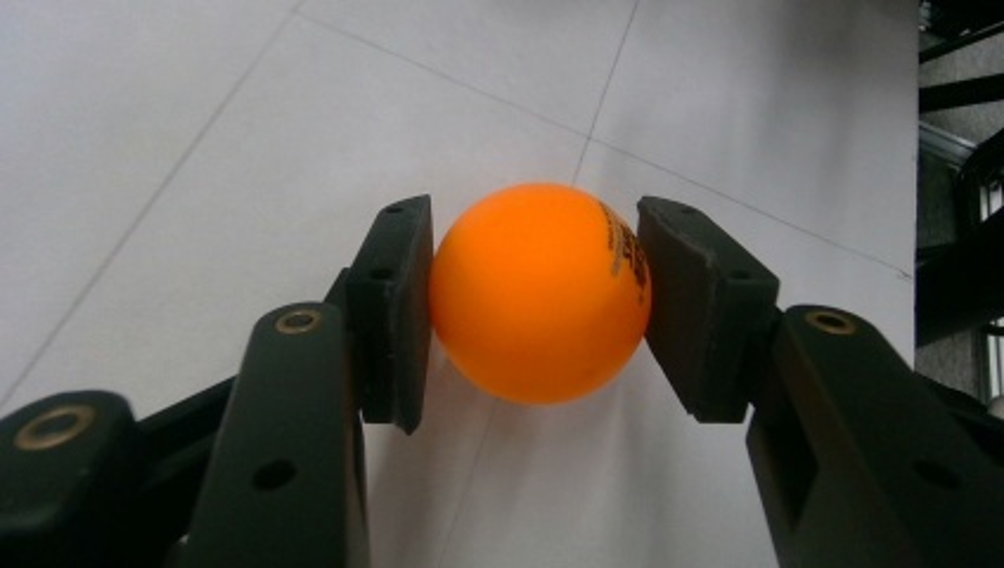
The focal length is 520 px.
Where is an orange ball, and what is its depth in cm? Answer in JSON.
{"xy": [538, 280], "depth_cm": 7.2}
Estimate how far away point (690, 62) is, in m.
0.171
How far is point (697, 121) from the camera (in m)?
0.162
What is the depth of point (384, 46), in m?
0.150
